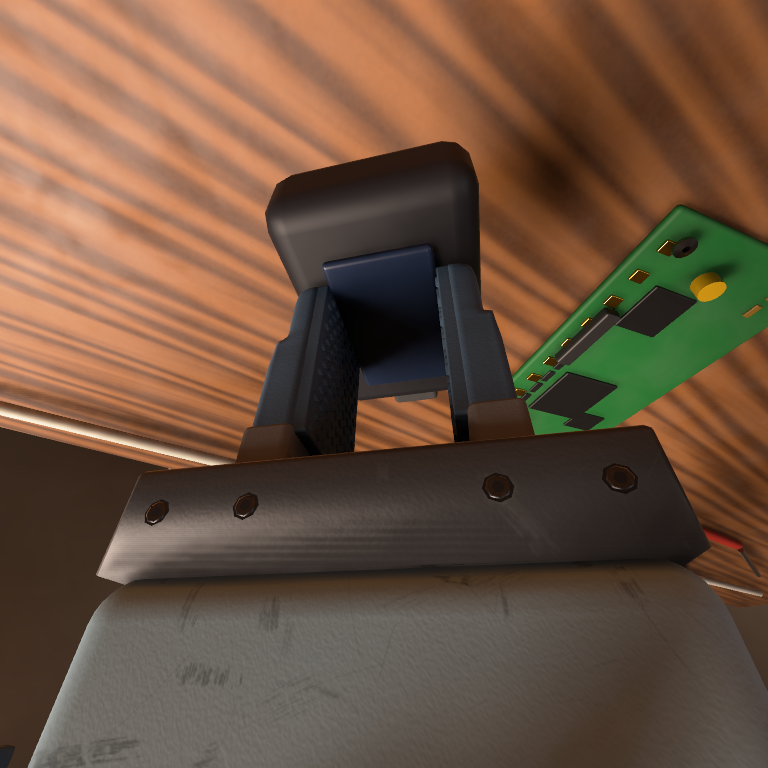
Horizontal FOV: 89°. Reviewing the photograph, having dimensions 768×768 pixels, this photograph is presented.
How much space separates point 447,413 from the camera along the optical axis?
0.357 m

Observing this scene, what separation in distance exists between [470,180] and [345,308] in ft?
0.163

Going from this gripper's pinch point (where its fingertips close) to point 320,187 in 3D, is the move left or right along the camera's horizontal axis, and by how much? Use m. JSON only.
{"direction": "left", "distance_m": 0.020}

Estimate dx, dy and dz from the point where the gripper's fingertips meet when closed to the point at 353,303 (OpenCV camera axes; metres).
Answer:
(-0.012, -0.004, -0.010)

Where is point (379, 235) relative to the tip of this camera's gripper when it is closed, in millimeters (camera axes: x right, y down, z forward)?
(-4, -20, -24)

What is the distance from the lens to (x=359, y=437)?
0.391m

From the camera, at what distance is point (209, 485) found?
7.3 centimetres

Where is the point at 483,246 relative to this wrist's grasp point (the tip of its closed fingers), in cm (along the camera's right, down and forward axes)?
(5.5, -5.9, 9.6)

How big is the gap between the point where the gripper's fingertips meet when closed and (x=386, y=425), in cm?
25.1

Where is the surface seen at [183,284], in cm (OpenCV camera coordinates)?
(-12.8, -6.4, 24.8)

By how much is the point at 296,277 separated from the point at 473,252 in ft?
0.173

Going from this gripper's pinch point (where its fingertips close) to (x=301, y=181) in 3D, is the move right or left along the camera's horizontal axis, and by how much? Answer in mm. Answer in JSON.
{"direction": "left", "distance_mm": 26}

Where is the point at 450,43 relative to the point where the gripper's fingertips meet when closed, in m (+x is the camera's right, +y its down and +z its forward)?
(0.024, -0.116, 0.026)

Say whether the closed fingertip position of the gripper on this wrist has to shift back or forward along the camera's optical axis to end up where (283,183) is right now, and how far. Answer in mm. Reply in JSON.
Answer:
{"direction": "back", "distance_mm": 20}

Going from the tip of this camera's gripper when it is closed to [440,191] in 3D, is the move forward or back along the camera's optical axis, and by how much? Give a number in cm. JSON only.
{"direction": "back", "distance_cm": 3.2}

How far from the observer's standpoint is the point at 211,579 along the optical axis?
2.51 inches

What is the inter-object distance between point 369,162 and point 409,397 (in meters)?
0.100

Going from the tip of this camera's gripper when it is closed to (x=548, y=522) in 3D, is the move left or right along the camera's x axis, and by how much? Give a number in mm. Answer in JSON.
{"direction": "right", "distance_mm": 21}

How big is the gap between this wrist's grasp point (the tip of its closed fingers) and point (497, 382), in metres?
0.056

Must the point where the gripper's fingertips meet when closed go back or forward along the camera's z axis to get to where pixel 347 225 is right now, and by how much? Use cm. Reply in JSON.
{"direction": "back", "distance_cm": 2.6}
